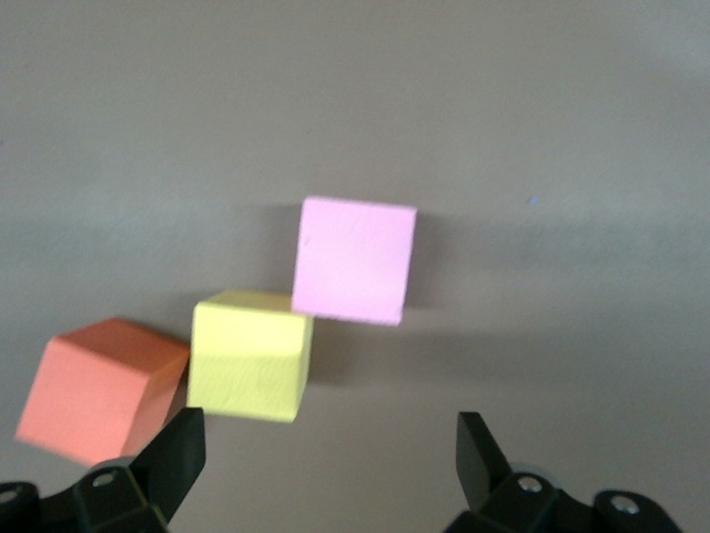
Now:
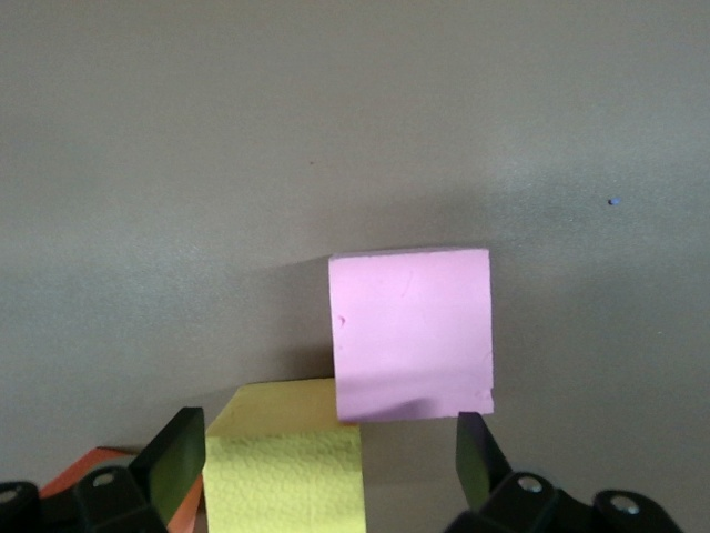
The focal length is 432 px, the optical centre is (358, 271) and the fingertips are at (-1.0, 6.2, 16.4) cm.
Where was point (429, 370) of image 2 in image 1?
[360, 285]
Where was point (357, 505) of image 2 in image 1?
[297, 371]
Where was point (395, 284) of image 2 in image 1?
[346, 224]
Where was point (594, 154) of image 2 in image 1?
[525, 161]
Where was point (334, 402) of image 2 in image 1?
[291, 298]
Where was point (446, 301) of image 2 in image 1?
[380, 240]
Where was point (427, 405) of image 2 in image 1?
[354, 309]
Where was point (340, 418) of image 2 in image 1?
[293, 308]
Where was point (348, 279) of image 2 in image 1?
[315, 215]
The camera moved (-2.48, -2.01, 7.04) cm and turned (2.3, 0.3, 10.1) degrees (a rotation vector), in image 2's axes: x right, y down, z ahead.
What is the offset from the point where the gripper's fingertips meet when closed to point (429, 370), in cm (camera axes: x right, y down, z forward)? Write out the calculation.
In image 1: (360, 285)
Lens distortion: small
With the camera's turn undone = (360, 285) rotated by (-2.3, -0.3, -10.1) degrees = (362, 302)
Disparity in y = 302 - 370 = -68 px
Pixels from centre = 302 - 271 = 31 px
Depth = (focal length * move down - pixels from centre * move ahead) / disparity = (432 * (-2.01) - 31 * 7.04) / (-68) = (-868.32 - 218.24) / (-68) = -1086.56 / (-68) = 16.0 cm
Right of the camera = (x - centre x) * depth / focal length = (429 - 358) * 16.0 / 432 = 2.6 cm
Down from the camera = (y - centre y) * depth / focal length = (370 - 271) * 16.0 / 432 = 3.7 cm
Offset = (right, down, depth) - fingertips = (2.6, 3.7, 16.0) - (-1.0, 6.2, 16.4) = (3.6, -2.5, -0.4) cm
Between the fingers? no
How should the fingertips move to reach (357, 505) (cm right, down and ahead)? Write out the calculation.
In image 1: (297, 371)
Lens distortion: small
With the camera's turn undone = (297, 371) rotated by (-2.3, -0.3, -10.1) degrees = (314, 399)
Disparity in y = 399 - 505 = -106 px
Pixels from centre = 399 - 271 = 128 px
Depth = (focal length * move down - pixels from centre * move ahead) / disparity = (432 * (-2.01) - 128 * 7.04) / (-106) = (-868.32 - 901.12) / (-106) = -1769.44 / (-106) = 16.7 cm
Right of the camera ~ 0.0 cm
Down from the camera ~ 9.2 cm
Offset = (right, down, depth) - fingertips = (0.0, 9.2, 16.7) - (-1.0, 6.2, 16.4) = (1.0, 3.0, 0.3) cm
Between the fingers? no
